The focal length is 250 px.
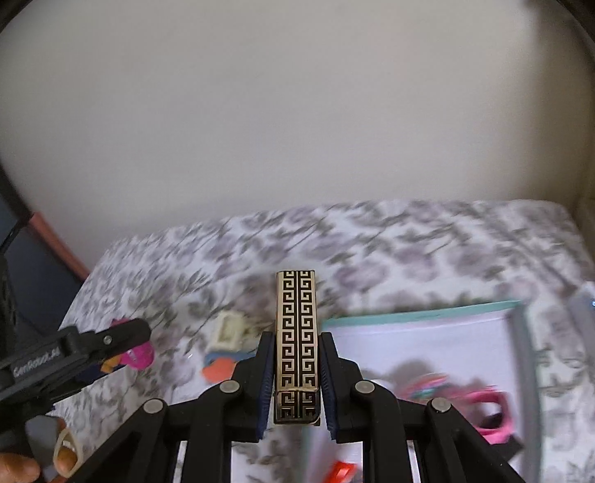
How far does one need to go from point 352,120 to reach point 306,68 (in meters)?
0.107

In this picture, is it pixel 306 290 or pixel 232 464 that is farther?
pixel 232 464

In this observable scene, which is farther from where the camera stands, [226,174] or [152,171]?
[152,171]

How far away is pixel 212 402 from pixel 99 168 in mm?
789

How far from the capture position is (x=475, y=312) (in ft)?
0.704

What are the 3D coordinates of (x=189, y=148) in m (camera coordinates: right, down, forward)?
(-0.219, -0.197, 0.461)

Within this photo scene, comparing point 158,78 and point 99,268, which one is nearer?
point 158,78

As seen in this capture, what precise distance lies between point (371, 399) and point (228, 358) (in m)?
0.249

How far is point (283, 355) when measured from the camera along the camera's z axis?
0.104 m

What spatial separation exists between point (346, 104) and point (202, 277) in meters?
0.375

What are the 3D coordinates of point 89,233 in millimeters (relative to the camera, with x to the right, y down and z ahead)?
(-888, -68, 813)

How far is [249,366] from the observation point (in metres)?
0.089

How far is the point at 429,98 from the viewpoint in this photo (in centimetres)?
29.2

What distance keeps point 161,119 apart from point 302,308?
0.505 meters

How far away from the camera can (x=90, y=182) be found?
0.600 m

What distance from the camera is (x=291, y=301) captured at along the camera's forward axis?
126 millimetres

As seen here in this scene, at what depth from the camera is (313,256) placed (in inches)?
14.70

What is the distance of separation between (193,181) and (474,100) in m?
0.558

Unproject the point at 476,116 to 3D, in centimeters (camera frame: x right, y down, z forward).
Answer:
(27.2, -20.3, 28.0)

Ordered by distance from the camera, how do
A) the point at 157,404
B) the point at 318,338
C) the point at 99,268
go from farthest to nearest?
the point at 99,268, the point at 318,338, the point at 157,404

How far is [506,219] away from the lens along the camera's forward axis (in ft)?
0.990

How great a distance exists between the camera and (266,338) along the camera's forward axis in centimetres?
11.0

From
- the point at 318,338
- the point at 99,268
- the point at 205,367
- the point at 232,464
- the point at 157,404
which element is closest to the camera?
the point at 157,404
